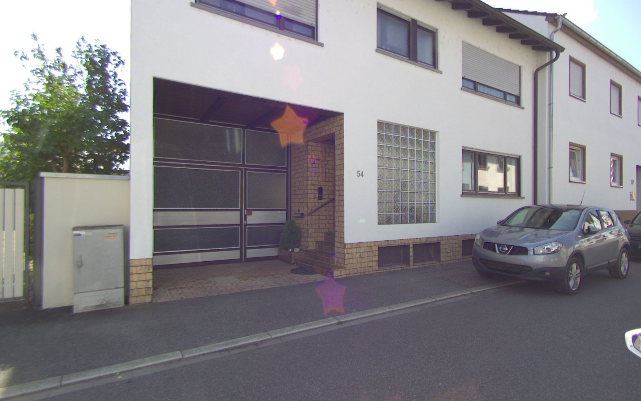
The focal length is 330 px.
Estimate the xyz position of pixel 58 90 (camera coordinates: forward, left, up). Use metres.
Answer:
(5.12, 4.11, 1.69)

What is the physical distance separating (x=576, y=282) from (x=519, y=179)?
4847mm

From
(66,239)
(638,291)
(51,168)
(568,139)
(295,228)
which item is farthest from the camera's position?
(568,139)

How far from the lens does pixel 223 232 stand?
26.6 ft

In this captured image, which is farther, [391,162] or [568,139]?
[568,139]

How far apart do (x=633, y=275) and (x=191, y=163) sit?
1030cm

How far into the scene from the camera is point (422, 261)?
817cm

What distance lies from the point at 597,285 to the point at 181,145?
9.04 meters

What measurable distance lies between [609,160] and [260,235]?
634 inches

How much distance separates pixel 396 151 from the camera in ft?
25.8

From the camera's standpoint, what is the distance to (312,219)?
824cm

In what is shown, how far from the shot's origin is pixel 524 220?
8.15m

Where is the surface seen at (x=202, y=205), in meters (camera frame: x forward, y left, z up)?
(7.74, 2.83, -0.05)

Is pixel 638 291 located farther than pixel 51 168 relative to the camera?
Yes

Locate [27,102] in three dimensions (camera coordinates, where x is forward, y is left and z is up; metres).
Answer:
(5.19, 4.66, 1.52)

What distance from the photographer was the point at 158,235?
7.22 meters

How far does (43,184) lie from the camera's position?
4552mm

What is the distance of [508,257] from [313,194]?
4.42 meters

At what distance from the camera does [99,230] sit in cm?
458

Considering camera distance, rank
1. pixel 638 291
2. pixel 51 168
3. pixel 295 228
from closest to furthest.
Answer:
pixel 51 168, pixel 638 291, pixel 295 228

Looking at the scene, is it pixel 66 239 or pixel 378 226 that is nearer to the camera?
pixel 66 239

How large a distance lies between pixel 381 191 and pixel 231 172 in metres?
3.68

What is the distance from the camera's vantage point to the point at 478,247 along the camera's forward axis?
6608mm
